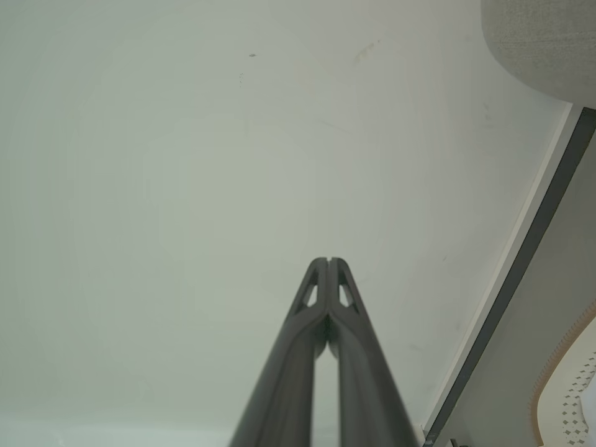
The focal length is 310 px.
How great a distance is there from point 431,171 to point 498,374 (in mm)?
546

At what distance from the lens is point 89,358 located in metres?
0.783

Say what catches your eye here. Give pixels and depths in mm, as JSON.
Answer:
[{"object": "basket", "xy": [582, 323], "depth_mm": 336}]

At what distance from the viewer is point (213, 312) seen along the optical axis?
707mm

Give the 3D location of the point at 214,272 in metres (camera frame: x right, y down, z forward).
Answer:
(-0.179, 0.104, 0.656)

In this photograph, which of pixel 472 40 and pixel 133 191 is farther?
pixel 133 191

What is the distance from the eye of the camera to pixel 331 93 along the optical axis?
495 millimetres

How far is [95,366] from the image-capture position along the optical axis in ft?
2.611

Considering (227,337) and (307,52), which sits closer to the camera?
(307,52)

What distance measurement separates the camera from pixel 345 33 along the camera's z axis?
1.503 ft

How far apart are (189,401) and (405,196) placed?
0.822 metres

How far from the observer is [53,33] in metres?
0.474

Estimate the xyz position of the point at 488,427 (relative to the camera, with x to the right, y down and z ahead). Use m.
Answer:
(0.481, 0.518, 0.672)

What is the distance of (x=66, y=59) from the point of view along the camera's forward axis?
1.605 feet

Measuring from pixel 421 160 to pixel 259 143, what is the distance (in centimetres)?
28.4

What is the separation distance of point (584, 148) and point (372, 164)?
396 millimetres

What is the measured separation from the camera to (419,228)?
0.592 metres
